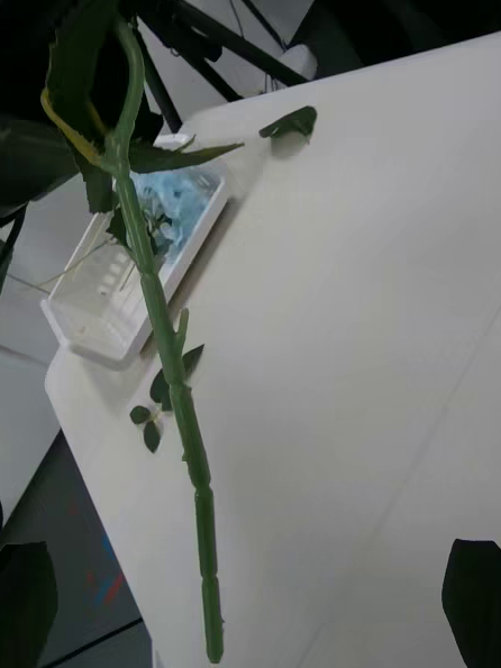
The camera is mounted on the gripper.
What's the z-distance of the stem at (172, 358) from the camera in cm? Number only. Answer: 13.3
How much distance separates the camera from pixel (470, 253) in cm? Number only. Answer: 37.6
distance from the stem at (172, 358) to pixel (470, 253) in cm? Number only. Answer: 33.0
Pixel (0, 381) and pixel (171, 300): which of them is farther from the lens? Answer: pixel (0, 381)
Compare the depth of pixel (181, 497) and pixel (1, 376); which is closer to the camera? Answer: pixel (181, 497)
I want to know how far pixel (349, 163) is from the camera. Measure in cm. Number only. Answer: 54.1
Depth to pixel (463, 630), please. Measure in cm. Number only. Answer: 8.8
